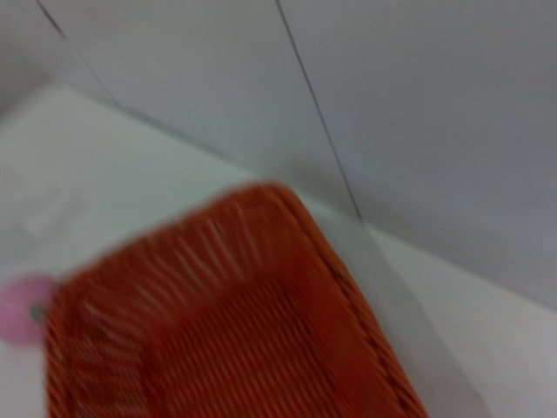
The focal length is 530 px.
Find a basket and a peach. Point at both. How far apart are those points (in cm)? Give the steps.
Basket: pixel (226, 323), depth ≈ 42.9 cm
Peach: pixel (23, 310), depth ≈ 46.5 cm
Offset across the image ≈ 18.1 cm
Depth offset = 46.5 − 42.9 = 3.6 cm
Straight-line distance = √(offset across the image² + depth offset²) = √(18.1² + 3.6²) = 18.5 cm
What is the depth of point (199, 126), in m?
0.541
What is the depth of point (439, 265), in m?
0.407
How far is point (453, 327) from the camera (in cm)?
37.4
